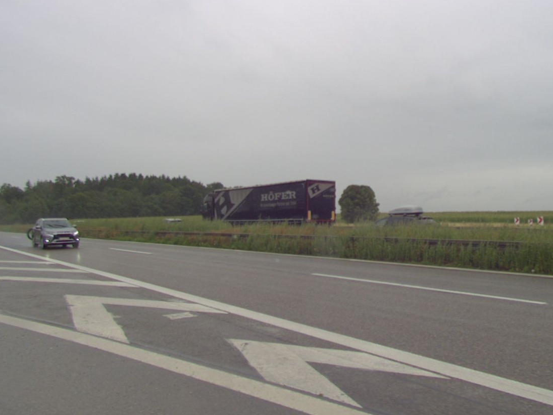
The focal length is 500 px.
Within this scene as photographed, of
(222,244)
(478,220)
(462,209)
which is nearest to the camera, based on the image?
(478,220)

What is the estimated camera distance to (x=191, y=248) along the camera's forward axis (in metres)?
28.6

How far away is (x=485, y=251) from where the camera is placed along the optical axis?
1335cm

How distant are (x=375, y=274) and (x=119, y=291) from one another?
19.3 feet

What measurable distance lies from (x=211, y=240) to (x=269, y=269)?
1321 cm

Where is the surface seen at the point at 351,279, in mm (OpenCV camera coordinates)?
(1780, 1648, 11793)

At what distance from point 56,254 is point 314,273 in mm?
17166

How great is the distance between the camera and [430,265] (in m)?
14.6

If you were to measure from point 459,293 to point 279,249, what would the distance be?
43.7 feet

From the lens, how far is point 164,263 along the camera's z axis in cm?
1829

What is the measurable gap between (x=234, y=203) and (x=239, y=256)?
2145 cm

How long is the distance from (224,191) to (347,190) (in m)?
13.5

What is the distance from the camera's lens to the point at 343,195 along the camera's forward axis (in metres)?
32.6

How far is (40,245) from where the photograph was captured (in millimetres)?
30497

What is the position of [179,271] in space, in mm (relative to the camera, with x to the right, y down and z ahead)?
(-2807, 1802, 14955)

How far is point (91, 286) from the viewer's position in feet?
38.4

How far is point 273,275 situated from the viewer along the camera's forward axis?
1302 centimetres

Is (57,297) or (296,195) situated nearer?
(57,297)

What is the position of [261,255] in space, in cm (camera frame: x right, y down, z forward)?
(-62, 198, 2170)

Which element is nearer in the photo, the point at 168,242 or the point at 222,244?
the point at 222,244

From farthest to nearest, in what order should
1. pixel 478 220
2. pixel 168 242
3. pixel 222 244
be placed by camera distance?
1. pixel 168 242
2. pixel 222 244
3. pixel 478 220

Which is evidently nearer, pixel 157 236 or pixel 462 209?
pixel 462 209

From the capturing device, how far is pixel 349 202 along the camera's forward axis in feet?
106
